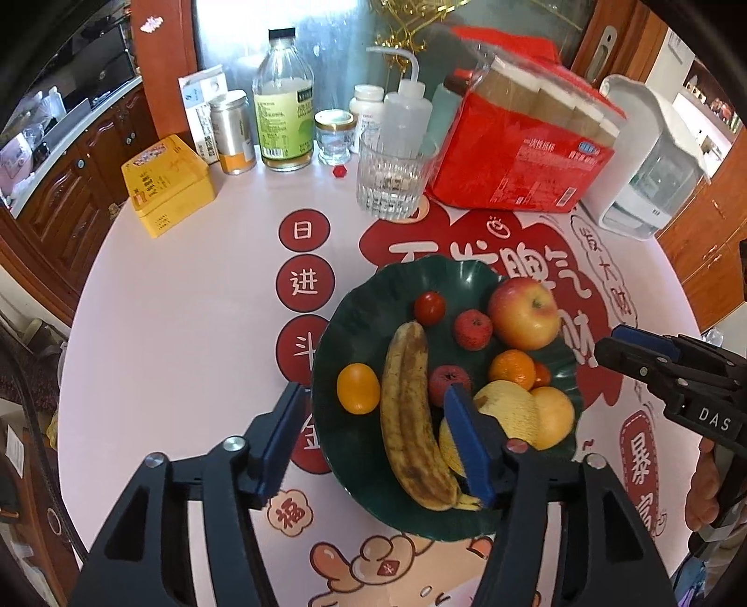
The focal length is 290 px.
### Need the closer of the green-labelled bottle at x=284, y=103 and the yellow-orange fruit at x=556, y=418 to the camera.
yellow-orange fruit

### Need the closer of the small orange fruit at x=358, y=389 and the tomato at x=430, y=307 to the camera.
small orange fruit

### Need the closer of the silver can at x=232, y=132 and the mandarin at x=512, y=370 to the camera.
mandarin

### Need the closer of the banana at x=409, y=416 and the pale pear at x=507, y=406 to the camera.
pale pear

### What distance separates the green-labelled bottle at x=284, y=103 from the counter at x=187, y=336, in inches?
10.4

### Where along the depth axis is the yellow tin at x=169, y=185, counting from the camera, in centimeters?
24.6

